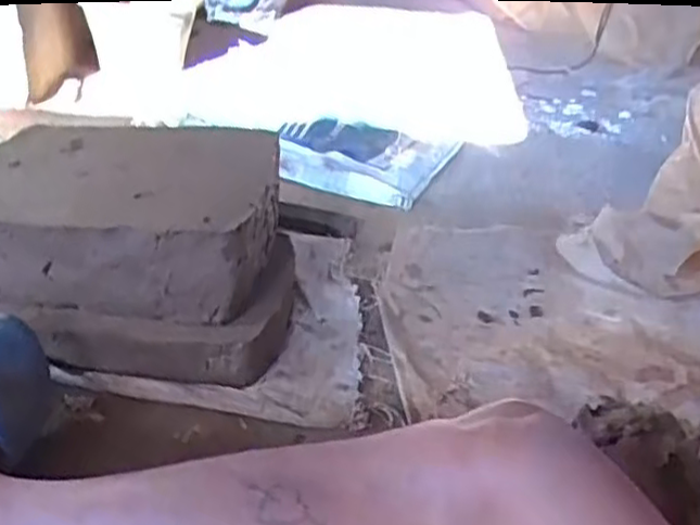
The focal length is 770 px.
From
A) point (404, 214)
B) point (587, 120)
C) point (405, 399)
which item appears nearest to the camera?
point (405, 399)

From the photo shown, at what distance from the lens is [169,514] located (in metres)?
0.48

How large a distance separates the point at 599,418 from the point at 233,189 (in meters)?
0.40

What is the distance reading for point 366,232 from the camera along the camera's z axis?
1.03 m

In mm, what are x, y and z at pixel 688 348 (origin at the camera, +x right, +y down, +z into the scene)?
(388, 99, 891)

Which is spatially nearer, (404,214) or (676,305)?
(676,305)

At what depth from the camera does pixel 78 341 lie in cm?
74.5

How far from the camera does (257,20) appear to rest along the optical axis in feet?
6.64

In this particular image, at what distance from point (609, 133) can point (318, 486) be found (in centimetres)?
117.8

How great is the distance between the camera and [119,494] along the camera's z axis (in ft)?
1.64

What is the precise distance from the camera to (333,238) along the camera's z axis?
100.2 cm

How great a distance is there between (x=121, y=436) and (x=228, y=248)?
0.655 feet

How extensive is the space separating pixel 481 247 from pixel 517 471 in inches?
23.64

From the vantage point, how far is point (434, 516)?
442 millimetres

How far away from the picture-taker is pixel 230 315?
733 mm

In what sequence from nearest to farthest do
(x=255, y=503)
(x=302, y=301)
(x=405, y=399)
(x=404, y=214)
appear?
1. (x=255, y=503)
2. (x=405, y=399)
3. (x=302, y=301)
4. (x=404, y=214)

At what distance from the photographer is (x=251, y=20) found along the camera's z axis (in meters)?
2.02

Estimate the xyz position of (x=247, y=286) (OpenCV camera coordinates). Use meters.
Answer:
(-0.099, 0.024, 0.739)

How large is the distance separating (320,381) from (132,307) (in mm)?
200

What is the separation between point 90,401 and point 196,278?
0.518 ft

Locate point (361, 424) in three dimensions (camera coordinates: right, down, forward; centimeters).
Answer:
(1.1, 15.7, 74.3)

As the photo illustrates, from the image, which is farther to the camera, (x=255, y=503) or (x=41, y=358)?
(x=41, y=358)

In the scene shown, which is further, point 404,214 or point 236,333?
point 404,214
